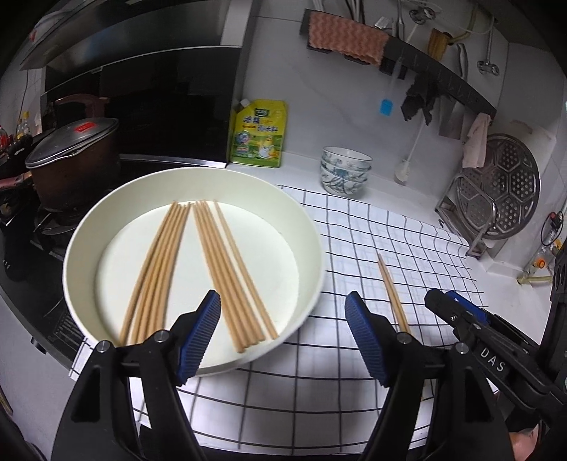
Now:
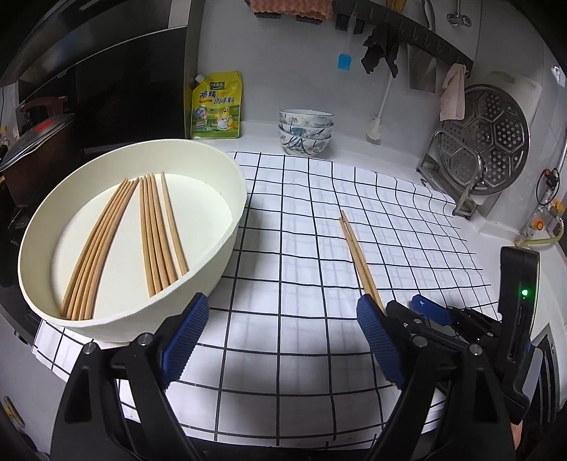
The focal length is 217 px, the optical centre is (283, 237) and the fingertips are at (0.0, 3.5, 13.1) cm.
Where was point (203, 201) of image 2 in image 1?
[264, 238]
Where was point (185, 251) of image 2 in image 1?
[257, 289]
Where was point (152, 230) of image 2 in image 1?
[219, 262]
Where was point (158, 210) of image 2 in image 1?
[221, 242]
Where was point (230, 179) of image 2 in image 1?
[294, 221]
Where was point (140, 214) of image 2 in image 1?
[200, 242]
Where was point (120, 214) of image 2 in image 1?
[178, 239]
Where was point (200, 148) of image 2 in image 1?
[261, 185]
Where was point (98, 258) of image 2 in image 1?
[162, 282]
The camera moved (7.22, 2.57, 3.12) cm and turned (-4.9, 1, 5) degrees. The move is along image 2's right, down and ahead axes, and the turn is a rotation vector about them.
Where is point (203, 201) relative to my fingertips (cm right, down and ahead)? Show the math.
In image 1: (264, 238)
Lens distortion: too large to triangulate
Depth by eye ~ 27.0 cm
Right of the camera ~ -10.5 cm
Down from the camera ~ -4.8 cm
Offset = (right, down, depth) - fingertips = (-10.5, -4.8, 27.0) - (0.0, 3.5, 13.1) = (-10.5, -8.3, 13.9) cm
Is that point where the fingertips would close? no
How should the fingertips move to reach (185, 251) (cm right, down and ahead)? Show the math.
In image 1: (257, 289)
Lens distortion: too large to triangulate
Depth by eye ~ 20.9 cm
Right of the camera ~ -10.1 cm
Down from the camera ~ 1.4 cm
Offset = (right, down, depth) - fingertips = (-10.1, 1.4, 20.9) - (0.0, 3.5, 13.1) = (-10.1, -2.1, 7.8) cm
Is that point where the fingertips would close? no
